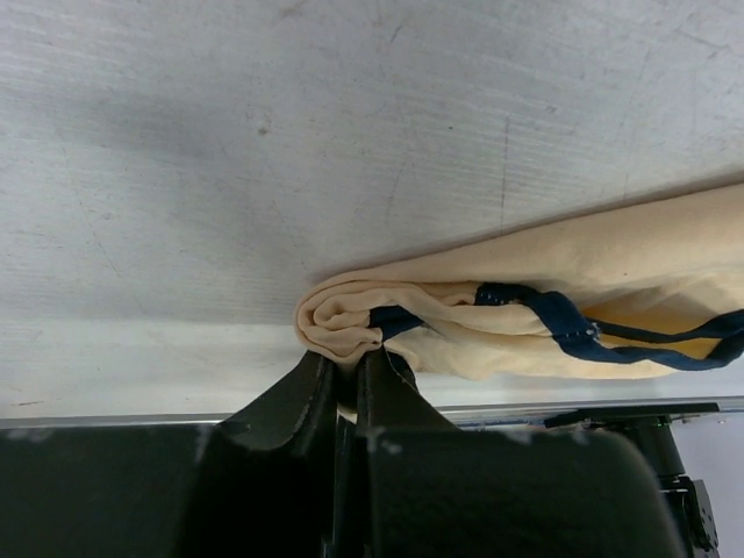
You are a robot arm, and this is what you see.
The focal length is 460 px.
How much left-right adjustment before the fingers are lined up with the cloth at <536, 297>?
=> Right: 2.0 in
